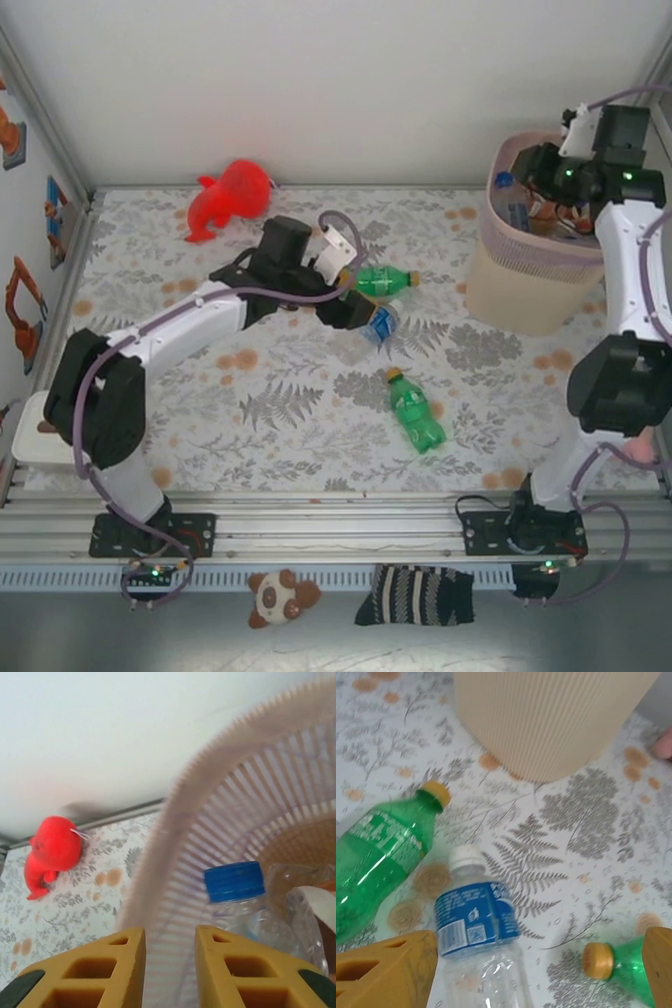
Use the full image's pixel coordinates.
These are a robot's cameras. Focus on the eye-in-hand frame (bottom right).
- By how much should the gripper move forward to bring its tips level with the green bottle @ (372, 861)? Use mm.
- 111 mm from the fingertips.
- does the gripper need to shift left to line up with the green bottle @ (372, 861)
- yes
